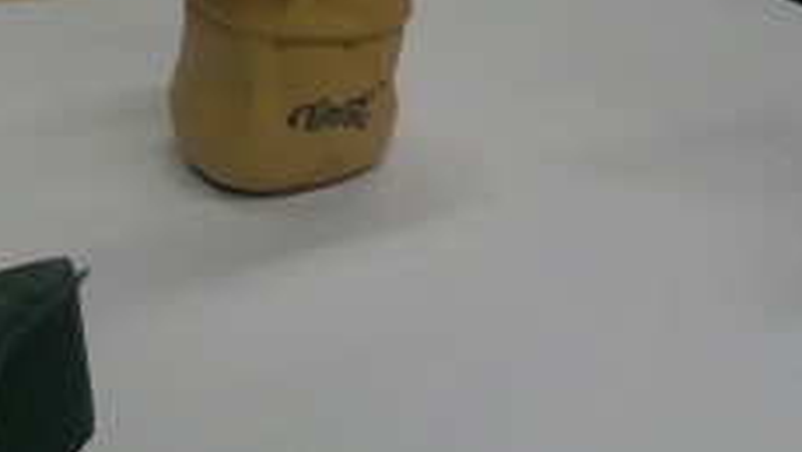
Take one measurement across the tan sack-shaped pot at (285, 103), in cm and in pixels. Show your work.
Real size ≈ 7.3 cm
Opposite edges: (182, 44), (394, 69)
Size in pixels = sqrt((394 - 182)^2 + (69 - 44)^2) = 213 px
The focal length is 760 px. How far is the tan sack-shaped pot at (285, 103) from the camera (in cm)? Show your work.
Depth = focal length * real size / size in pixels = 760 * 7.3 / 213 = 26.0 cm
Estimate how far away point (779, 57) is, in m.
0.474
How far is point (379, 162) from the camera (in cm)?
30.3
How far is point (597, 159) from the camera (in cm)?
33.2
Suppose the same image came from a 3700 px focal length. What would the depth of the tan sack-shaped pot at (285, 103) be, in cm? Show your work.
Depth = focal length * real size / size in pixels = 3700 * 7.3 / 213 = 126.8 cm
